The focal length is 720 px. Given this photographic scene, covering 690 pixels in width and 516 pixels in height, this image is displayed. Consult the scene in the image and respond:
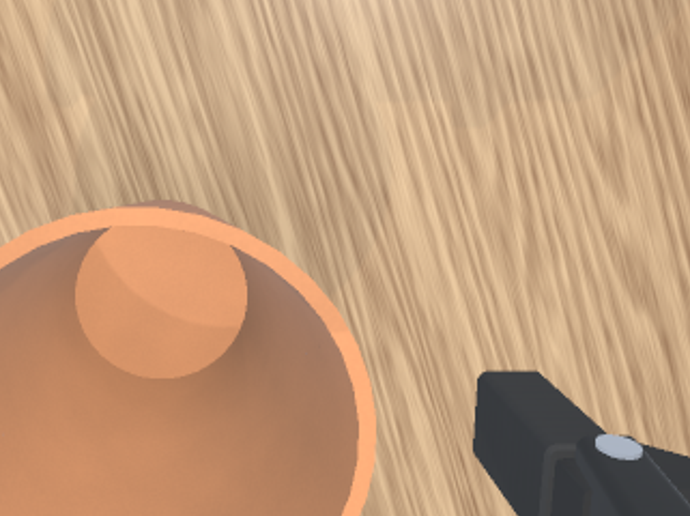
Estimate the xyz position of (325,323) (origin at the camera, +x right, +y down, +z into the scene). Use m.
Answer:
(-0.004, 0.011, 0.123)

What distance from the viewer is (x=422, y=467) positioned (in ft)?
0.79

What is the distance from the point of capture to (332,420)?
14.2cm

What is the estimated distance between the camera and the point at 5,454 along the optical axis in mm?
144

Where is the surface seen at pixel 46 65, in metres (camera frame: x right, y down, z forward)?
(-0.084, -0.055, 0.191)

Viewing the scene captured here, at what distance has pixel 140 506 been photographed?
16.1cm

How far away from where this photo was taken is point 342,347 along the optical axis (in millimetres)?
124

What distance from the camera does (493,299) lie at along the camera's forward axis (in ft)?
0.77

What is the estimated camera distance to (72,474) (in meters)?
0.16

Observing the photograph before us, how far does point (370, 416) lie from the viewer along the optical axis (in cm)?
12.8

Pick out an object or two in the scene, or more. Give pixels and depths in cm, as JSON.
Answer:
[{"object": "cup", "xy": [142, 396], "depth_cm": 20.3}]
